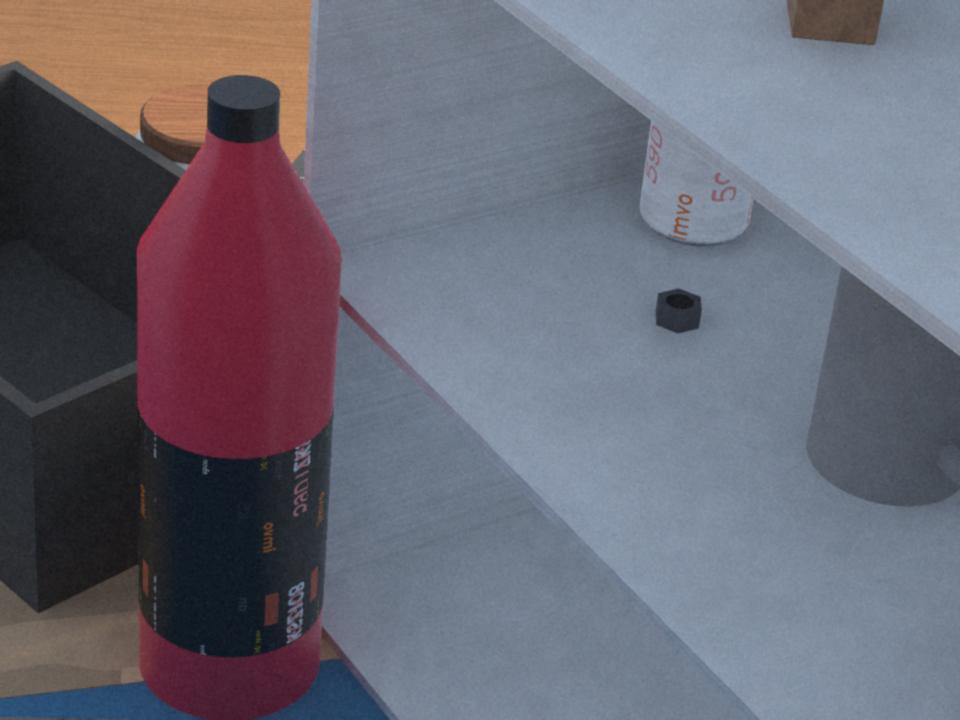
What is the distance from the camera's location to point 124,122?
10.872 feet

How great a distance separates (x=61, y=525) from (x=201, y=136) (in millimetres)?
269

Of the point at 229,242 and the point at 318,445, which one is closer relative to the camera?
the point at 229,242

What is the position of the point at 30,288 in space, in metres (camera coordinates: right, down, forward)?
(-0.268, -0.043, 1.375)

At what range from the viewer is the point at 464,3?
1.02 m

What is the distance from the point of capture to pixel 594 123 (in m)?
1.10

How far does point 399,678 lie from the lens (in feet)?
3.65

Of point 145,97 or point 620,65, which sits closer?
point 620,65

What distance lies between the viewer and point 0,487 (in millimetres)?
1121

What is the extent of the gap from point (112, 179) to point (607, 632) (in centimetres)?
39.9

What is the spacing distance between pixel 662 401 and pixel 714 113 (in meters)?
0.22

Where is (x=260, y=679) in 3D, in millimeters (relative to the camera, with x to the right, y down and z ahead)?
(-103, 150, 1078)

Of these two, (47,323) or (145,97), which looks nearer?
(47,323)

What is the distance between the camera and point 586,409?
97.2 centimetres

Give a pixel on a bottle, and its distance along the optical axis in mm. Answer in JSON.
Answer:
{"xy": [235, 420], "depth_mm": 990}

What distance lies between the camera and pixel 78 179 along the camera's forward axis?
134.4 centimetres

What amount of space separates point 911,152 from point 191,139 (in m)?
0.60

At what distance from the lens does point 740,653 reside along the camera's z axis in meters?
0.85
